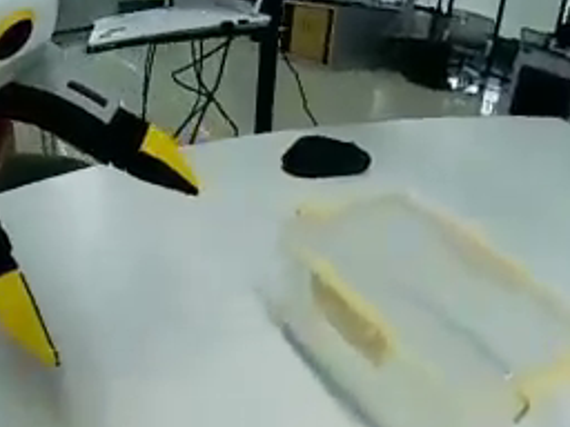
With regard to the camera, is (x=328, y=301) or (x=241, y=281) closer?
(x=328, y=301)

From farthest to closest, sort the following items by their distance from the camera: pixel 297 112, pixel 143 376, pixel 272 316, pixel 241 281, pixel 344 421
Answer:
pixel 297 112 → pixel 241 281 → pixel 272 316 → pixel 143 376 → pixel 344 421

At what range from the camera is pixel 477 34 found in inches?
182.92

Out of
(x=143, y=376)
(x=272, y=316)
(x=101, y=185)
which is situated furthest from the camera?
(x=101, y=185)

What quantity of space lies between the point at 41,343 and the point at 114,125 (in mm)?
127

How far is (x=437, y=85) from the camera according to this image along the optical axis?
4.604 meters

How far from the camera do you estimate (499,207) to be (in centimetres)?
49.4

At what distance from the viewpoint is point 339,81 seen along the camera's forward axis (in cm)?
437.4

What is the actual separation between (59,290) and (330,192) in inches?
11.29

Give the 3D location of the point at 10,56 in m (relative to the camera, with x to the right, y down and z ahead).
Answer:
(-0.129, -0.077, 0.184)

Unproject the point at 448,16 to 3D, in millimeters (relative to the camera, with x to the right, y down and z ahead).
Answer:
(1700, -2252, 4658)

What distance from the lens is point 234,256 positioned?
0.379 meters

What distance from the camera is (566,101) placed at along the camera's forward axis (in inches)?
130.54

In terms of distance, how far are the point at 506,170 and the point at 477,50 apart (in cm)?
478.0

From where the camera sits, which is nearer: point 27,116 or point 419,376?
point 419,376

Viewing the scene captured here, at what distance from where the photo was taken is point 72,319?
305 mm

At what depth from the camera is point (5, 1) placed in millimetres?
160

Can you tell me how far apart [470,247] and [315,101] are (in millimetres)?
3473

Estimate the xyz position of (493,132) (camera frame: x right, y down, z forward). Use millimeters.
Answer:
(365, -157, 776)

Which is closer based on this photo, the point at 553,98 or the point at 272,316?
the point at 272,316

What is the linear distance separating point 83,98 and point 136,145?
0.043 metres

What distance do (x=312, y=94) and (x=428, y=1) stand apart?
7.291ft

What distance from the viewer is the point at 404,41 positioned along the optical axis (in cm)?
475.5
